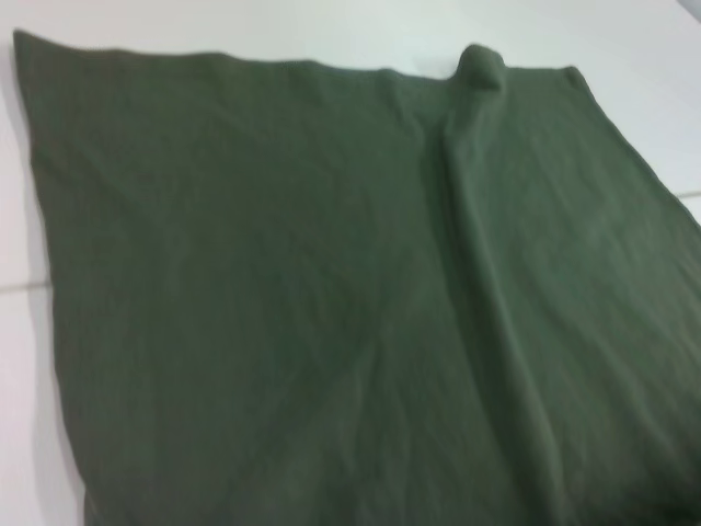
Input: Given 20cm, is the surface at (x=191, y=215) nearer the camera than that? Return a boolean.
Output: false
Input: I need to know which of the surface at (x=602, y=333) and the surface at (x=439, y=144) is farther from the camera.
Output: the surface at (x=439, y=144)
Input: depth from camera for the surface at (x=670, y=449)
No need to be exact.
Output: approx. 37cm
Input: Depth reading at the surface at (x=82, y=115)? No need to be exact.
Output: approx. 40cm
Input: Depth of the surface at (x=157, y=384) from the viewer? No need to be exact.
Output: approx. 31cm
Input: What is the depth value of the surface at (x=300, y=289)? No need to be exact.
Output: approx. 37cm
